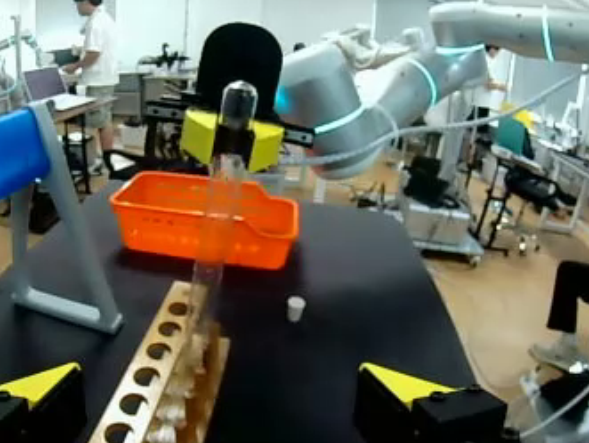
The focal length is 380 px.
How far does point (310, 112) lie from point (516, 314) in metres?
2.07

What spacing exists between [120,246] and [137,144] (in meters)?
3.44

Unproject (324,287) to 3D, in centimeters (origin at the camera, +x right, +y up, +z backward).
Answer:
(4.7, -9.9, -56.9)

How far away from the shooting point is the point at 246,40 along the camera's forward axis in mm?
284

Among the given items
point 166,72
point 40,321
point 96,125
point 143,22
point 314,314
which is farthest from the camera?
point 143,22

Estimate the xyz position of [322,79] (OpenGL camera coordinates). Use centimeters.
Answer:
(3.9, 16.8, -43.0)

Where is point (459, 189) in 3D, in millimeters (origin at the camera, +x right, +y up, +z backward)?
(1290, 247, -2726)

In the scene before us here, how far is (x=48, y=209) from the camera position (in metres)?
2.12

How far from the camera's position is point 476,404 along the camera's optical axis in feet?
0.24

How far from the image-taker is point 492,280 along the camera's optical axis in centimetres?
219.6

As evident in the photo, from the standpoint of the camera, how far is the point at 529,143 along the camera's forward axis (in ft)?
7.80

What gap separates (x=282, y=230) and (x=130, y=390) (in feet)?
1.48

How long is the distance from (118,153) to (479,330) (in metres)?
2.07

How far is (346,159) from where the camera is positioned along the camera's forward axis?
0.48 metres

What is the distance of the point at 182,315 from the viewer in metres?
0.34

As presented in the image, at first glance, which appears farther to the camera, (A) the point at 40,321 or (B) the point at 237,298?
(B) the point at 237,298

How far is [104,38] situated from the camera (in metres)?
2.40

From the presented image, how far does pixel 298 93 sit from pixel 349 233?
0.37 meters

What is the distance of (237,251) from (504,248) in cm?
273.8

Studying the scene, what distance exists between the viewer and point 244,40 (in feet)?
0.93

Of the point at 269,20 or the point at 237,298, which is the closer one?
the point at 237,298

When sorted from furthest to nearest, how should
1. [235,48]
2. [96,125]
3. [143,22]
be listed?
[143,22] > [96,125] > [235,48]

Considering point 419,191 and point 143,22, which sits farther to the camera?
point 143,22
